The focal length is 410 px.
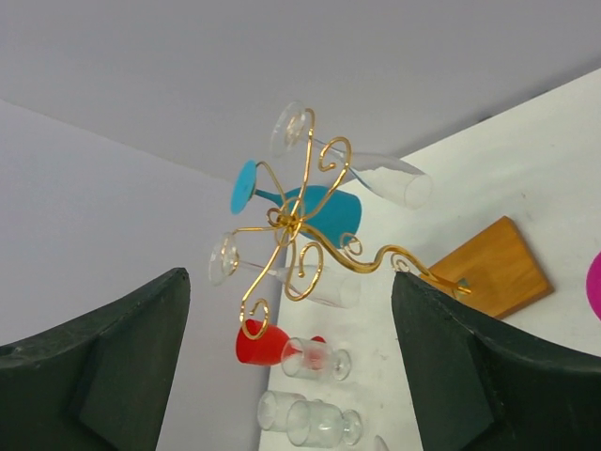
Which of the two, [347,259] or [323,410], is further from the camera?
[323,410]

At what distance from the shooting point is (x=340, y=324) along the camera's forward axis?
813 mm

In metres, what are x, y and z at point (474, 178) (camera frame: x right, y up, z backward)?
(0.280, 0.075, -0.656)

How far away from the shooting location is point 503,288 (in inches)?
21.16

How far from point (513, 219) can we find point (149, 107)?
65.3 cm

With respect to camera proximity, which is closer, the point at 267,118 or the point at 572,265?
the point at 572,265

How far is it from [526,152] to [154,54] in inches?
23.03

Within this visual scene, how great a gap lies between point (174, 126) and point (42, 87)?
24.1cm

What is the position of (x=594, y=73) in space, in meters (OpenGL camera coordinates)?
(0.399, 0.205, -0.548)

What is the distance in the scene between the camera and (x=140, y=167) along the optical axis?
2.985 feet

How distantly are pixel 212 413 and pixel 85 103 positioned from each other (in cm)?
68.8

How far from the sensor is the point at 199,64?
0.65m

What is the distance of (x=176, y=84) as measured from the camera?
2.288 feet

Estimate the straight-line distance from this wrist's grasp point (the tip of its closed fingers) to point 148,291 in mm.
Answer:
52

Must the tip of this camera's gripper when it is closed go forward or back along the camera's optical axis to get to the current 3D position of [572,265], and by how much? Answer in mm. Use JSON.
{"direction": "forward", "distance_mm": 346}

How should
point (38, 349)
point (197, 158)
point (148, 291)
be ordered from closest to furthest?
point (38, 349) < point (148, 291) < point (197, 158)

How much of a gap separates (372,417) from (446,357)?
0.65 m

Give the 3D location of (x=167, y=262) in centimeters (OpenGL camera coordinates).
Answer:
(-29.3, -8.2, -89.8)

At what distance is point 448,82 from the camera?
0.63 meters

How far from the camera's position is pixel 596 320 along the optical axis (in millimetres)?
455

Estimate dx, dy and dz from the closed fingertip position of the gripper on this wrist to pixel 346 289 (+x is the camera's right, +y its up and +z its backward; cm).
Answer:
(9.2, -10.6, -63.9)

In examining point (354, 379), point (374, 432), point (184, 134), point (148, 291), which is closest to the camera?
point (148, 291)

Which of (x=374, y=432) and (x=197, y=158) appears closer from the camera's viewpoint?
(x=374, y=432)

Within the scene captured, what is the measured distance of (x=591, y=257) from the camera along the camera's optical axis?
0.48m

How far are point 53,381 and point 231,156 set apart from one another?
86.6 cm

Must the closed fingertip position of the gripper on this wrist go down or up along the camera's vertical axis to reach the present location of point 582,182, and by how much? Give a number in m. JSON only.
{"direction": "up", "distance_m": 0.072}

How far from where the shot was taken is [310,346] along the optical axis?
2.380ft
